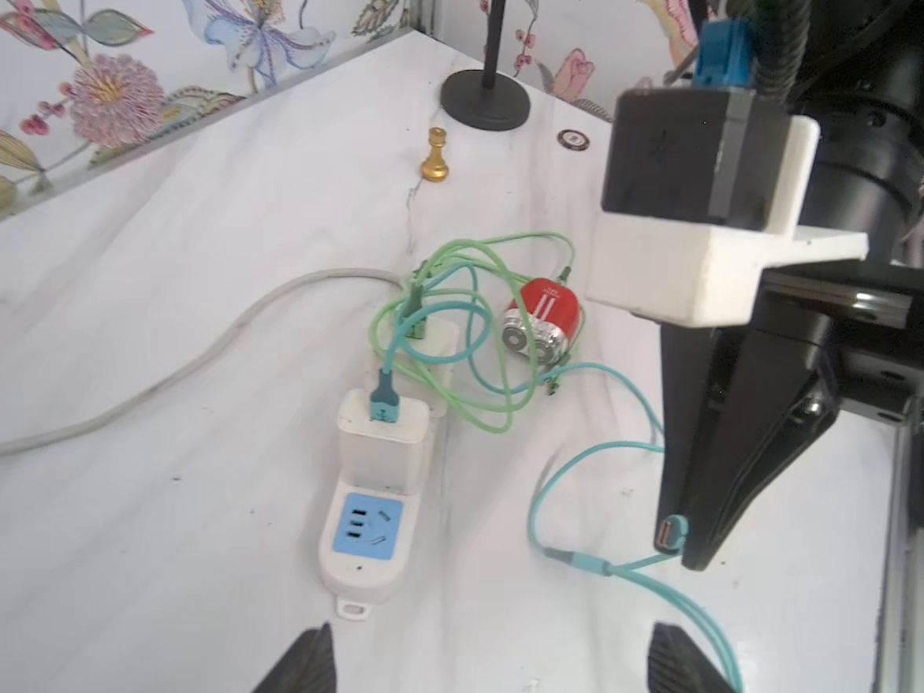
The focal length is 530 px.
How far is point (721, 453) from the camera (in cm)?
16.7
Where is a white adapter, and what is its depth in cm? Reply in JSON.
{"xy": [385, 448], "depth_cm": 27.8}
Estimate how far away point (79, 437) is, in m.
0.334
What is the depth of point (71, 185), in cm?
49.4
